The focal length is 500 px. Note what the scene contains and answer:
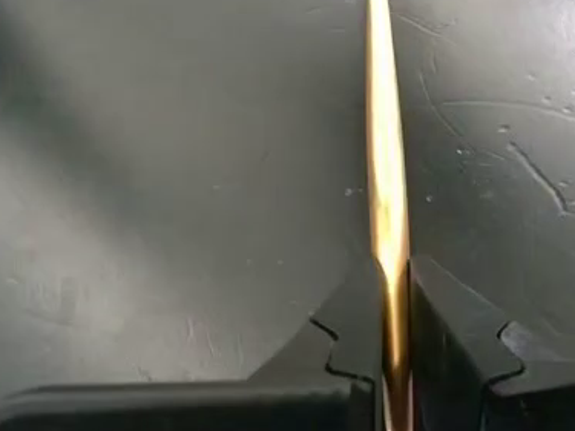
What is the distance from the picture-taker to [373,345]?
6.8cm

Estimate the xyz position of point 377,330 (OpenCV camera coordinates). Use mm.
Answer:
(13, 17, 73)

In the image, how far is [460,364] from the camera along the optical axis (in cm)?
6.4

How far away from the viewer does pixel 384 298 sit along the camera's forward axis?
85 millimetres

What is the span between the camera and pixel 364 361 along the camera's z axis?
0.206ft

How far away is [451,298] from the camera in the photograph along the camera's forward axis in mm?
80

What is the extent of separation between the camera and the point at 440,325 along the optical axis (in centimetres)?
7.3

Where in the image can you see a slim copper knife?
[384,146]

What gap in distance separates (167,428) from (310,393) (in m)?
0.011

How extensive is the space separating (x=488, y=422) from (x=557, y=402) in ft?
0.055

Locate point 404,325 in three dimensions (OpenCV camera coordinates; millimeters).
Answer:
(22, 21, 92)

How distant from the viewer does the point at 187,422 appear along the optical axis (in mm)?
37

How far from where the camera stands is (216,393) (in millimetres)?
36
